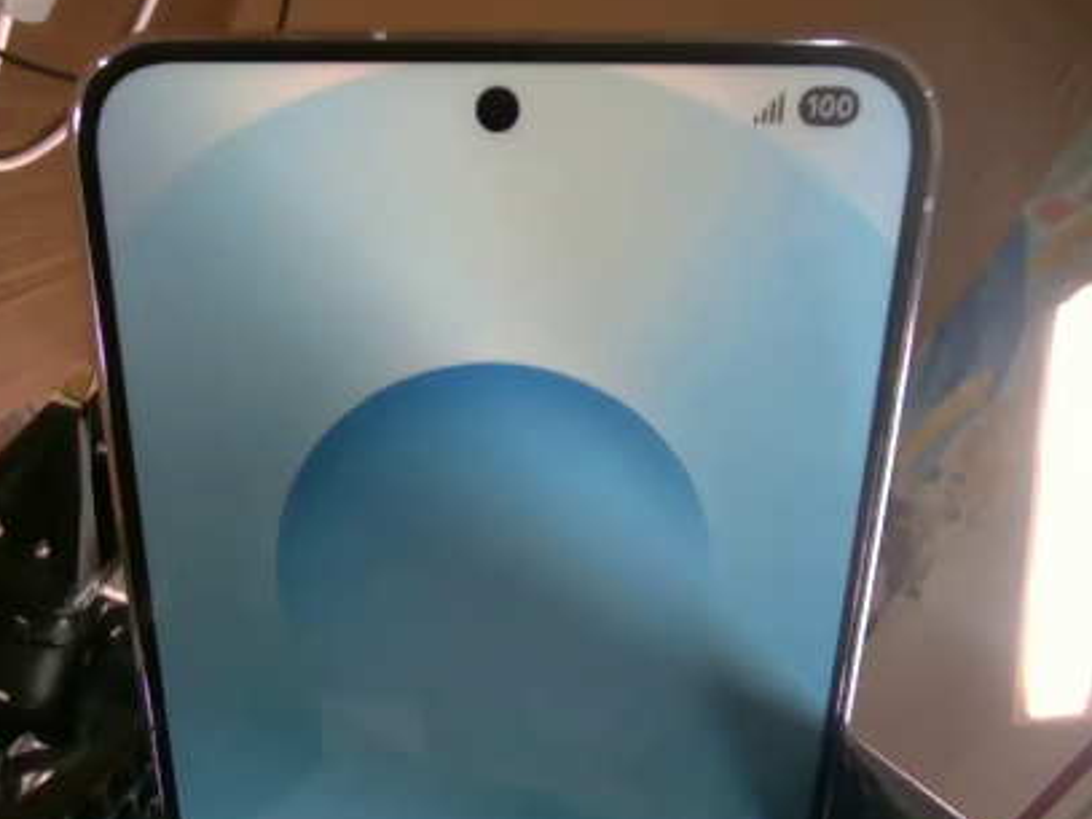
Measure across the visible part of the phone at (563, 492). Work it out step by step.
Physical size: about 7.1 cm
Endpoints: (119, 490), (881, 495)
Apparent size = sqrt((881 - 119)^2 + (495 - 490)^2) = 762 px
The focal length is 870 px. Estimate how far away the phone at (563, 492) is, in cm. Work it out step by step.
Depth = focal length * physical size / apparent size = 870 * 7.1 / 762 = 8.1 cm
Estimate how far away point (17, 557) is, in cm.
37.5
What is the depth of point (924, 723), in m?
2.985
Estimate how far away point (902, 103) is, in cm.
7.0
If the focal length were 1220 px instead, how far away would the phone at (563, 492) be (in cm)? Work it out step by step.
Depth = focal length * physical size / apparent size = 1220 * 7.1 / 762 = 11.4 cm
